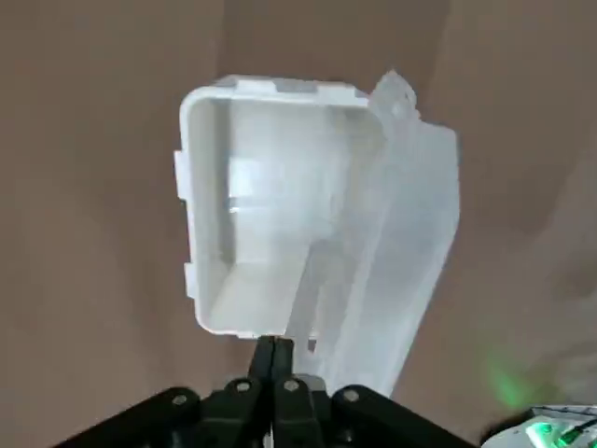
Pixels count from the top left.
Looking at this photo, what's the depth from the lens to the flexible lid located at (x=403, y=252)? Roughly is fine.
~0.18 metres.
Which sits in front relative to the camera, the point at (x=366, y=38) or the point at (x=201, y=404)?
The point at (x=201, y=404).
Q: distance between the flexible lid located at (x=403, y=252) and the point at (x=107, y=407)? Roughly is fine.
~0.58 metres.
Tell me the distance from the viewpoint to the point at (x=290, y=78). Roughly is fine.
~0.32 metres.
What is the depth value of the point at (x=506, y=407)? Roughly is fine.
~0.59 metres.
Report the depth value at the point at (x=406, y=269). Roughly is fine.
~0.19 metres.
